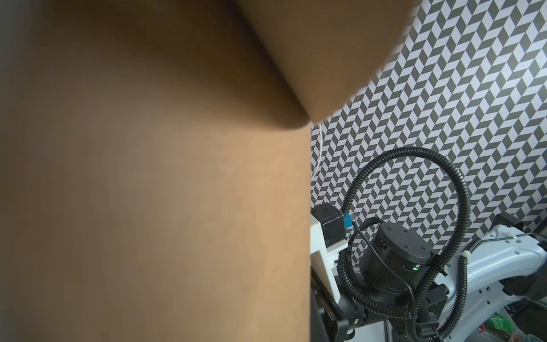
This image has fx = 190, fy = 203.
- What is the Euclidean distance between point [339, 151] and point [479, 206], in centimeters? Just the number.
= 42.0
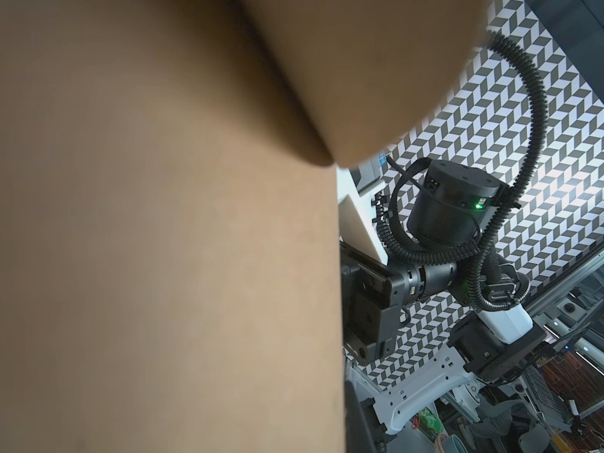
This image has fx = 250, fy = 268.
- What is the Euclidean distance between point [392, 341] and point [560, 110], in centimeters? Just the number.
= 71.9
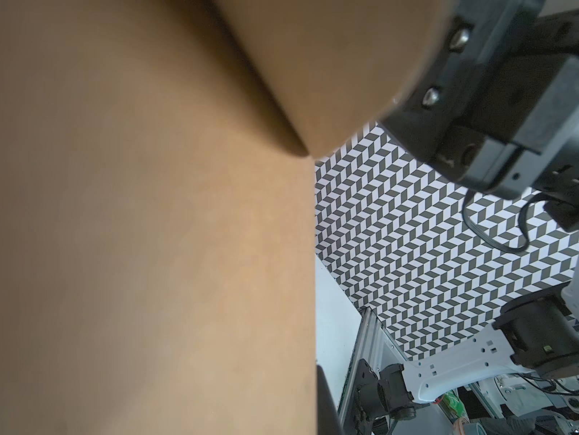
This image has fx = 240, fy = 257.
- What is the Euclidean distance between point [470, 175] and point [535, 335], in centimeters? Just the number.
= 34.4
